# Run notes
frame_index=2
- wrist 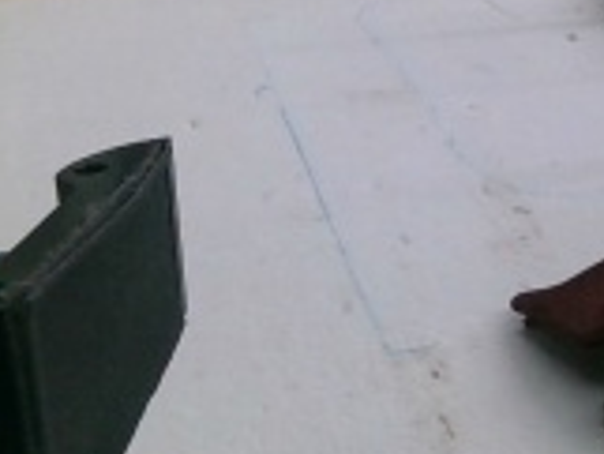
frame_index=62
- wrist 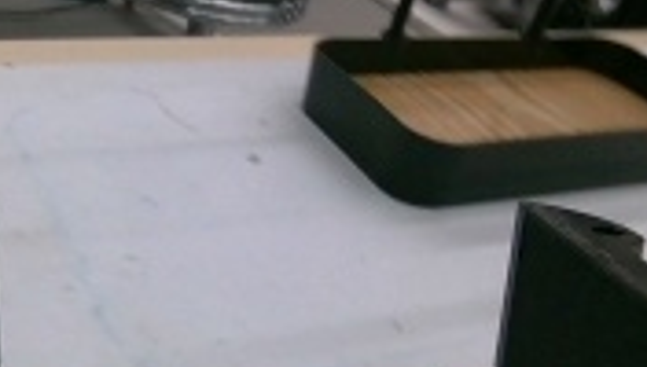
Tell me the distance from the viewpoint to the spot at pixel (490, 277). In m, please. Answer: 0.299 metres.
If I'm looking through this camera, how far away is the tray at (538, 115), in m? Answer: 0.413 metres.
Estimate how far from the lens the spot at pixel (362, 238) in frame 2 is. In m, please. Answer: 0.248 metres.
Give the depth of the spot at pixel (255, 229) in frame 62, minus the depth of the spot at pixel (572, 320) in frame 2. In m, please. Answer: 0.093 metres.
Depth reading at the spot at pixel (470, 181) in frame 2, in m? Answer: 0.271 metres.
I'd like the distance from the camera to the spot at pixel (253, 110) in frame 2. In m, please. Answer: 0.307 metres.
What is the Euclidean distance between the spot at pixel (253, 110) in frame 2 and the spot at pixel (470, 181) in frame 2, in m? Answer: 0.088 metres.
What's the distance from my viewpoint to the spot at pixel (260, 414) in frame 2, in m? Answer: 0.198 metres.
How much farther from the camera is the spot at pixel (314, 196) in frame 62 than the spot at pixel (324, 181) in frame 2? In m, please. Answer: 0.044 metres.
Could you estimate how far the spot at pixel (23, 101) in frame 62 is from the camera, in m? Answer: 0.323 metres.
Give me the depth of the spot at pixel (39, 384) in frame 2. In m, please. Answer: 0.072 metres.
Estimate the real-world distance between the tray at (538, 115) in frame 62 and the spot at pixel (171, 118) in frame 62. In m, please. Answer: 0.182 metres.
